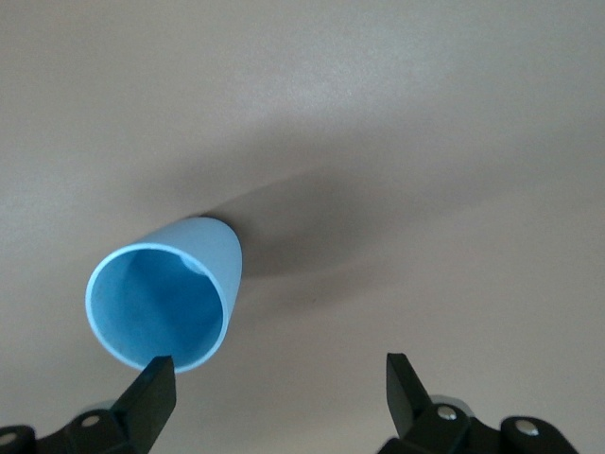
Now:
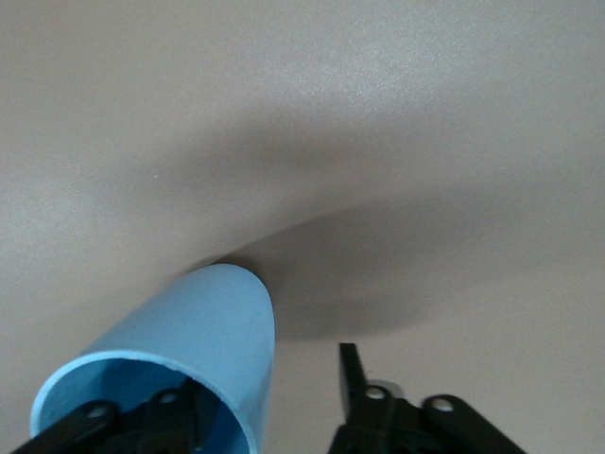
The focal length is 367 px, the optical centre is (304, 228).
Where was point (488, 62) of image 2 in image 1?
[388, 73]
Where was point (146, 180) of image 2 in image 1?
[149, 154]
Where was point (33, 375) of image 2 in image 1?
[54, 310]
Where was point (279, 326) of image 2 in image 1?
[248, 265]
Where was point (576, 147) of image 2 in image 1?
[450, 131]
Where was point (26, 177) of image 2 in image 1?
[56, 152]
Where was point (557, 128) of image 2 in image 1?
[436, 118]
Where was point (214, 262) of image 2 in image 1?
[199, 216]
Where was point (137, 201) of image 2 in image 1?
[141, 170]
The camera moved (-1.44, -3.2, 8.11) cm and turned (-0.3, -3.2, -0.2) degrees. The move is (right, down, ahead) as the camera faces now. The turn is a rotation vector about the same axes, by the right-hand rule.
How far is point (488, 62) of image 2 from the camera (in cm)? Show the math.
Match in image 1: (388, 73)
Lens distortion: small
With the camera's turn undone = (388, 73) rotated by (0.3, 3.2, 0.2) degrees = (411, 69)
Shift in x = 411 − 488 = -77 px
Pixels from centre = 411 − 304 = 107 px
Depth = (focal length × move right − pixels from centre × move ahead) / shift = (367 × (-1.44) − 107 × 8.11) / (-77) = (-528.48 − 867.77) / (-77) = -1396.25 / (-77) = 18.1 cm
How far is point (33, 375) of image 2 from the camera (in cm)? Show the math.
Match in image 1: (54, 310)
Lens distortion: small
With the camera's turn undone = (54, 310) rotated by (0.3, 3.2, 0.2) degrees = (83, 304)
Shift in y = 304 − 375 = -71 px
Pixels from centre = 304 − 228 = 76 px
Depth = (focal length × move down − pixels from centre × move ahead) / shift = (367 × (-3.2) − 76 × 8.11) / (-71) = (-1174.4 − 616.36) / (-71) = -1790.76 / (-71) = 25.2 cm
